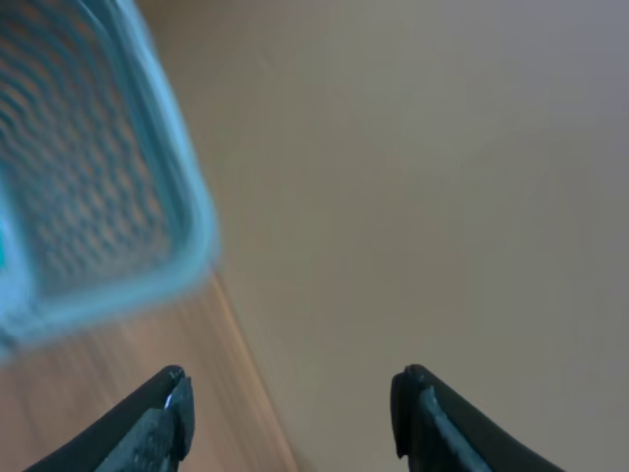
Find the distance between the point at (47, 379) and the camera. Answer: approximately 0.461 meters
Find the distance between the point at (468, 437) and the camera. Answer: approximately 0.064 meters
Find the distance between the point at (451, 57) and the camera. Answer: approximately 0.471 meters
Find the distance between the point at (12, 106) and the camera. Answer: approximately 0.417 meters
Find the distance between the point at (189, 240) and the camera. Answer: approximately 0.335 meters
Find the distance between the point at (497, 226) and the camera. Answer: approximately 0.481 meters
